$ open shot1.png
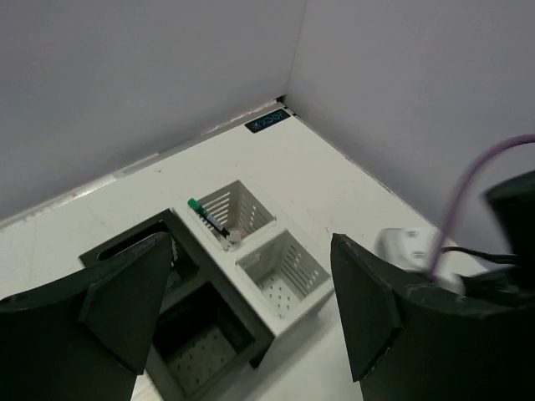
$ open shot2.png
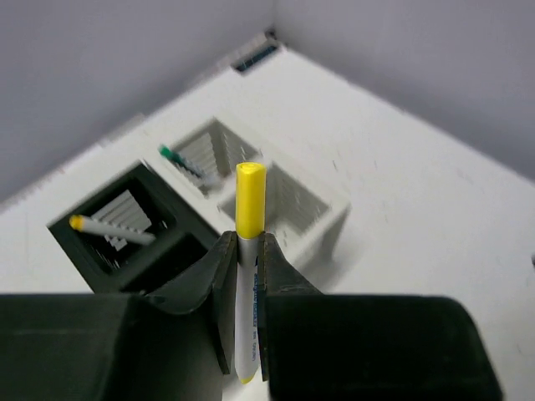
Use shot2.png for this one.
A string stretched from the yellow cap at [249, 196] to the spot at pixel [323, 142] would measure 40.4 cm.
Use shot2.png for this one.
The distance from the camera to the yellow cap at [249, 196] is 13.4 cm.
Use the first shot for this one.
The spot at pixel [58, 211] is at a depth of 50.9 cm.
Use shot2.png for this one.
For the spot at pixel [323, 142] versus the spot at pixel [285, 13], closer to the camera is the spot at pixel [323, 142].
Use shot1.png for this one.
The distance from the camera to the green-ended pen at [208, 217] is 39.9 cm.
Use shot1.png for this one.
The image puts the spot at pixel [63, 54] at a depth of 40.8 cm.
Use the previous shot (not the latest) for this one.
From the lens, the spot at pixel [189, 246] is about 35.7 cm away.
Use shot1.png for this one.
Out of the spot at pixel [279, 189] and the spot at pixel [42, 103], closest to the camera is the spot at pixel [42, 103].
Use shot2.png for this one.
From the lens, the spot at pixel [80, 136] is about 52.9 cm away.
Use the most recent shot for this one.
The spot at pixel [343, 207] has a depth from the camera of 30.4 cm.
